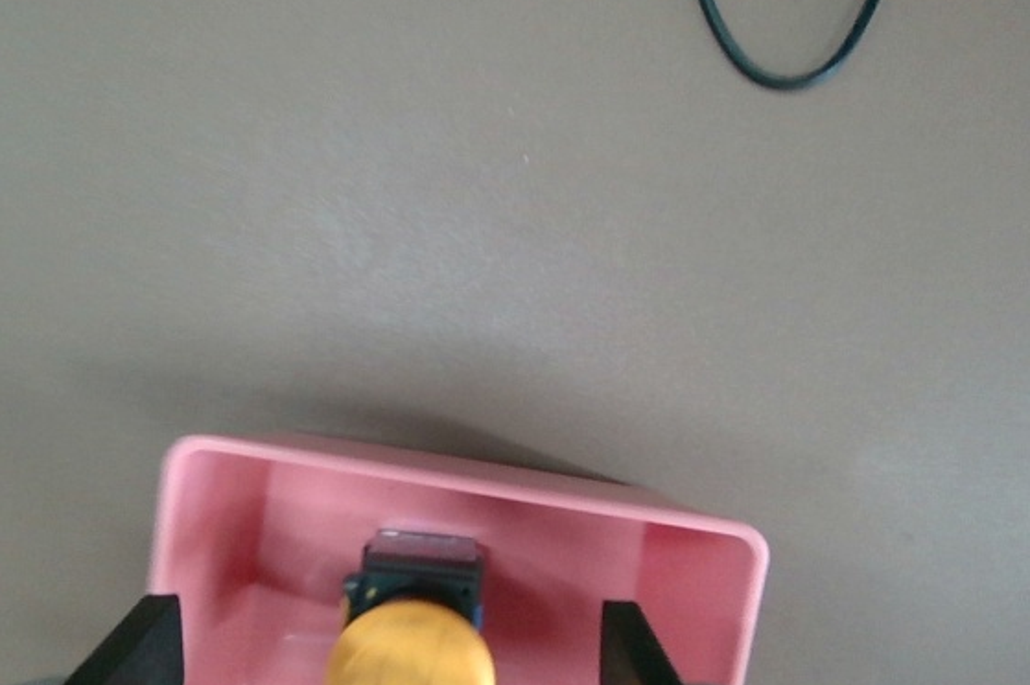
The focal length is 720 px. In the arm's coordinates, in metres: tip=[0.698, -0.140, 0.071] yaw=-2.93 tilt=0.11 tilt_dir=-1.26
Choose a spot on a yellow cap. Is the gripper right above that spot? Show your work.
Yellow cap: pixel (409, 673)
Where the gripper would land: (398, 616)
Offset right in the picture ~ 0.003 m
Offset up in the picture ~ -0.011 m
Picture right, in the arm's axes = (cos(yaw), sin(yaw)) = (cos(-2.93), sin(-2.93)) = (-0.978, -0.210)
Picture up, in the arm's axes = (-sin(yaw), cos(yaw)) = (0.210, -0.978)
Move = offset right * picture right + offset up * picture up = 0.003 * (-0.978, -0.210) + (-0.011) * (0.210, -0.978) = (-0.005, 0.010) m
Target = tip + move = (0.698, -0.140) + (-0.005, 0.010) = (0.693, -0.130) m
Length of the move = sqrt((-0.005)**2 + 0.010**2) = 0.011 m
Lined up (within 0.02 m)? 0.011 < 0.02, so yes
